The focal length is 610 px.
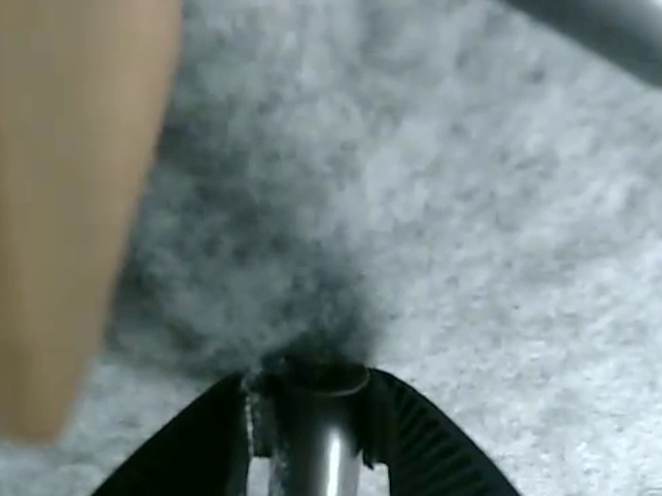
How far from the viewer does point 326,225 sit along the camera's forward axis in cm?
9.6

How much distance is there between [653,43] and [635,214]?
31mm

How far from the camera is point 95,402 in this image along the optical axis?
0.130 meters

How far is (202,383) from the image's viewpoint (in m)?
0.126

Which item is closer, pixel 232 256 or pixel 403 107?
pixel 403 107

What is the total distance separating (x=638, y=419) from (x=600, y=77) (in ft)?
0.302

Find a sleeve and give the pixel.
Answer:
[309,471]

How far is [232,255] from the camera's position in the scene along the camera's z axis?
0.102 metres

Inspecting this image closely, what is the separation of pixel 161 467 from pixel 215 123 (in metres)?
0.052

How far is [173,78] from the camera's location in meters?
0.080

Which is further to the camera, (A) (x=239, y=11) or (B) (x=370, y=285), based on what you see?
(B) (x=370, y=285)

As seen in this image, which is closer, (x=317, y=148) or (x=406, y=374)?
(x=317, y=148)

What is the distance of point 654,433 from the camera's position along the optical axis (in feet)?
0.464

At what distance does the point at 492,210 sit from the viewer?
9.3cm

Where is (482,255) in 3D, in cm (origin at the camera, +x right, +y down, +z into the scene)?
(2.5, 0.1, 9.8)

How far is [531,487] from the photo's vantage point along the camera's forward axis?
161 mm

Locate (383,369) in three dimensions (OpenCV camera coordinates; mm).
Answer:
(11, 24, 120)
